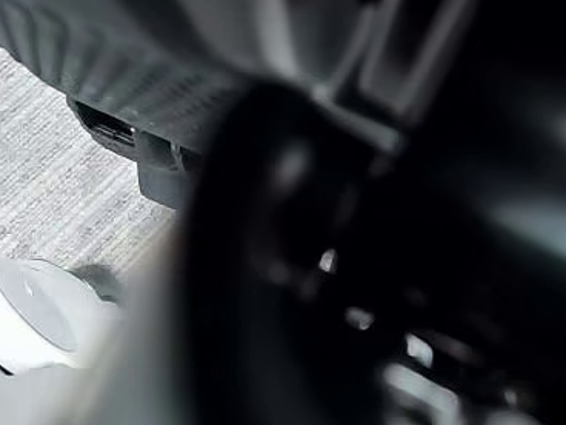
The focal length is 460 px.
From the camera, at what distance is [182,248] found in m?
0.07

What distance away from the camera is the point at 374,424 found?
7.1cm

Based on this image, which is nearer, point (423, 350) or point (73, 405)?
point (423, 350)

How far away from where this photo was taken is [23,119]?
2.200ft

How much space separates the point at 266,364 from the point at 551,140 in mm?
49

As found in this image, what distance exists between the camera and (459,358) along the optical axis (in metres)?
0.07

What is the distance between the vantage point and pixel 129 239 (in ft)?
2.19

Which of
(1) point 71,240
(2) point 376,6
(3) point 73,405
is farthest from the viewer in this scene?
(1) point 71,240

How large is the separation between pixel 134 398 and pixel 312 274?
76mm

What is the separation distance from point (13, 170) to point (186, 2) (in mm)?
703

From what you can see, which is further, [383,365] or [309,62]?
[383,365]

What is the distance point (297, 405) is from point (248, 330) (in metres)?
0.01

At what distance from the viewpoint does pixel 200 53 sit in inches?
2.10

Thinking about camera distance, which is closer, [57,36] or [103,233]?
[57,36]

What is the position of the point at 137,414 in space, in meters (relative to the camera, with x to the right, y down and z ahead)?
(-0.029, 0.041, 0.094)

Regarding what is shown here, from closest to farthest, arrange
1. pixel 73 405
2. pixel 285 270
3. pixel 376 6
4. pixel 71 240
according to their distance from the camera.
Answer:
pixel 376 6 < pixel 285 270 < pixel 73 405 < pixel 71 240

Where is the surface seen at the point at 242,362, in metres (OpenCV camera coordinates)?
(-0.006, 0.022, 0.067)

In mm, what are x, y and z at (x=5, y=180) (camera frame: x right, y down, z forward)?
(-356, -37, 664)

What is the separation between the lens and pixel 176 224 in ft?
0.23

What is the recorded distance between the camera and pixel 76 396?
14.9 centimetres

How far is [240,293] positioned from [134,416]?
0.202ft

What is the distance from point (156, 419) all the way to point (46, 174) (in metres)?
0.66

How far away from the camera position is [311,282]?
6.8 cm
